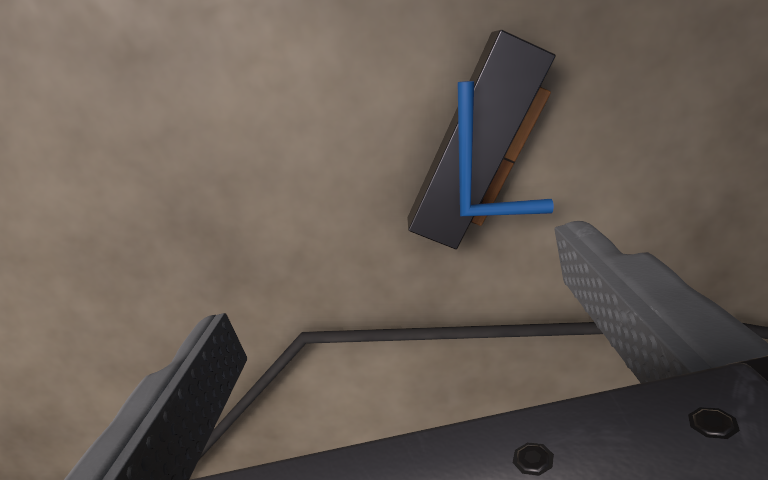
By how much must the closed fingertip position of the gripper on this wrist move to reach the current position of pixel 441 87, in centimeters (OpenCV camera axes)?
(5.9, -18.3, 34.3)

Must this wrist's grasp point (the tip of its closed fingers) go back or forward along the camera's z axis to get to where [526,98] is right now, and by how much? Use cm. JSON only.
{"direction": "forward", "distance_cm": 30.3}

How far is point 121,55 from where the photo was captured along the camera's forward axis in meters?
0.494

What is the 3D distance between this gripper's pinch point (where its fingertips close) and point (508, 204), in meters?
0.359

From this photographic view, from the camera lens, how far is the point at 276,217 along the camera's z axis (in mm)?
557

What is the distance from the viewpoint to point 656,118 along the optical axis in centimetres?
50.5

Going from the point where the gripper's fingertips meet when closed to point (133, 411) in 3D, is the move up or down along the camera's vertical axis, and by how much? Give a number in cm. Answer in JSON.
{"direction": "down", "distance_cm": 2.4}

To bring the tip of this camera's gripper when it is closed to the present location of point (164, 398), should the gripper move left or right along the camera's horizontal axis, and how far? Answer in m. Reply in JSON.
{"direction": "left", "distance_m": 0.058}

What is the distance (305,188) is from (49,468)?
61.8 cm

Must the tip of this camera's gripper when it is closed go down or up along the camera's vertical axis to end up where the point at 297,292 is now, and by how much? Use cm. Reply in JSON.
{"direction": "down", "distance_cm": 4.8}

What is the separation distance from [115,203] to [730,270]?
751 mm

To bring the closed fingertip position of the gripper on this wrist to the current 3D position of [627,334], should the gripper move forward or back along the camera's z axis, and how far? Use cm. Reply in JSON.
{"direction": "back", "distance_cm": 5.2}

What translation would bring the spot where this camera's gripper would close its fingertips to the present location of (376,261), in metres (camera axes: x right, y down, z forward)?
(-0.012, 0.008, 0.421)

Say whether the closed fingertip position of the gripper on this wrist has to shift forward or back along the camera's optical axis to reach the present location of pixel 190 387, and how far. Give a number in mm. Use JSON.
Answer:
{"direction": "back", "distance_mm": 28}

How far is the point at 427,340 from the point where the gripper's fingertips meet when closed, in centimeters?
47.9

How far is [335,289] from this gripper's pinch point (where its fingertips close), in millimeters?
443

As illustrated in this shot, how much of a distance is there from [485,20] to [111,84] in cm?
40.5

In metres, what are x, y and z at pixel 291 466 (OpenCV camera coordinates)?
(-0.013, 0.032, 0.066)

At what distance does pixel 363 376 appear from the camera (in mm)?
641

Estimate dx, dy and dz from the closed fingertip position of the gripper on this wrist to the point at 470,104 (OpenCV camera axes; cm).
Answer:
(8.1, -14.9, 29.1)
